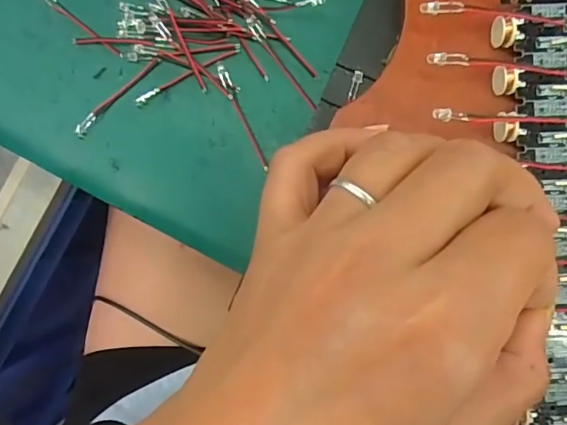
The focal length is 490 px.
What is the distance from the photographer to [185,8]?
0.210 metres

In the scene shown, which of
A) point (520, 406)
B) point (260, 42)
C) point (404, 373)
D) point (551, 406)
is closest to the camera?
point (404, 373)

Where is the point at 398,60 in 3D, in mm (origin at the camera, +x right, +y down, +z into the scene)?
(41, -53, 172)

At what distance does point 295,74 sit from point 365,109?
0.160 feet

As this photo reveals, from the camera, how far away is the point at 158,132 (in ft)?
0.700

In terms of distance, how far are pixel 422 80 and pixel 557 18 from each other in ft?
0.154

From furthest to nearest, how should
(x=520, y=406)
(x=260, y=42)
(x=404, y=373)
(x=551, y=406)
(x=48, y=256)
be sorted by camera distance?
(x=48, y=256) > (x=260, y=42) > (x=551, y=406) > (x=520, y=406) > (x=404, y=373)

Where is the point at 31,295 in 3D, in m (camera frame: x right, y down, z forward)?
(-0.229, 0.075, 0.441)

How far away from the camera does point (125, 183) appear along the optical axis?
0.701 feet

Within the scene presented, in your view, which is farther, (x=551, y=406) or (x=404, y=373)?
(x=551, y=406)

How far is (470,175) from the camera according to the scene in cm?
12.3

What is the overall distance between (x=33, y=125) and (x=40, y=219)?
20.4 centimetres

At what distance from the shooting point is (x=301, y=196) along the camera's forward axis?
14.7 cm

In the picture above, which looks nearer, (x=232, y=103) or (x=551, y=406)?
(x=551, y=406)

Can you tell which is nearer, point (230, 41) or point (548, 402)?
point (548, 402)

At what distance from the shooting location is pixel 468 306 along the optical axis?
0.345 ft

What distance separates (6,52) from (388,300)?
8.00 inches

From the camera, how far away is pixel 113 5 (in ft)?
0.700

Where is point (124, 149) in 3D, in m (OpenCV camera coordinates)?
(-0.070, -0.028, 0.214)

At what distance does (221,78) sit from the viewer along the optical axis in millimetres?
208

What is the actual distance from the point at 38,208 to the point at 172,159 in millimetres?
236

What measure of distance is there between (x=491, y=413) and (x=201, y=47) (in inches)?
6.83

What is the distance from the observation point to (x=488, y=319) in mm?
106
